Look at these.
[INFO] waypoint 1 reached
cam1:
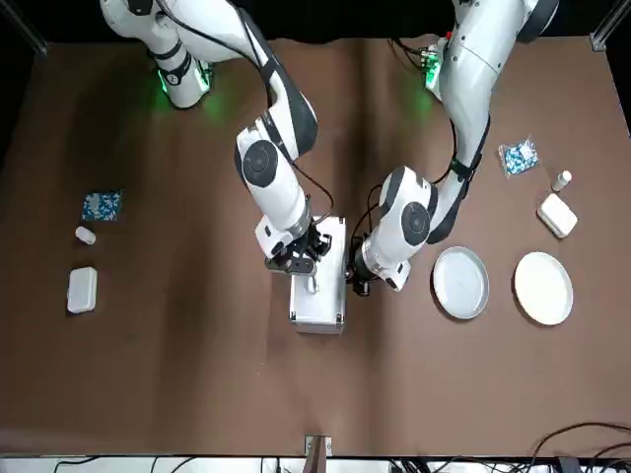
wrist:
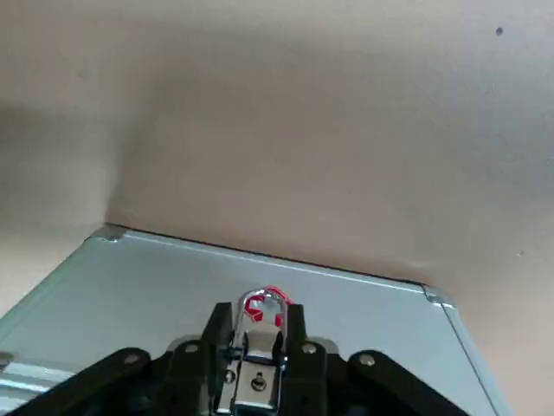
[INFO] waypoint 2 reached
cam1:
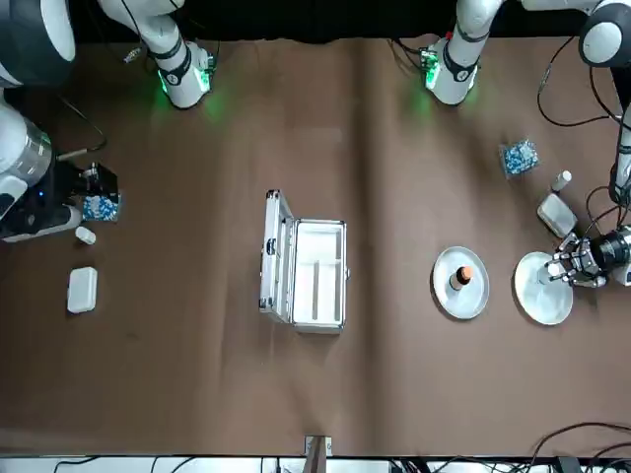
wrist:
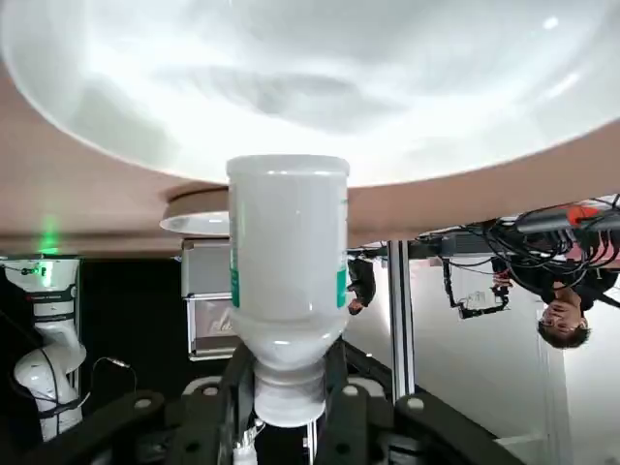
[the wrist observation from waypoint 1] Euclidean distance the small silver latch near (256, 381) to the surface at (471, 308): 7.3 inches
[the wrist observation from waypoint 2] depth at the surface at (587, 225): 20.9 inches
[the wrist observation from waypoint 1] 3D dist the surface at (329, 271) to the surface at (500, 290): 4.9 inches
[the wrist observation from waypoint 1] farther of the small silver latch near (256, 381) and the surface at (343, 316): The surface at (343, 316)
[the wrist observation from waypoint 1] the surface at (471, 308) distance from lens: 9.7 inches
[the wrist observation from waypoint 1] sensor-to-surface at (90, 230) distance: 9.4 inches
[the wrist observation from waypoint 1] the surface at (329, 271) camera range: 9.0 inches
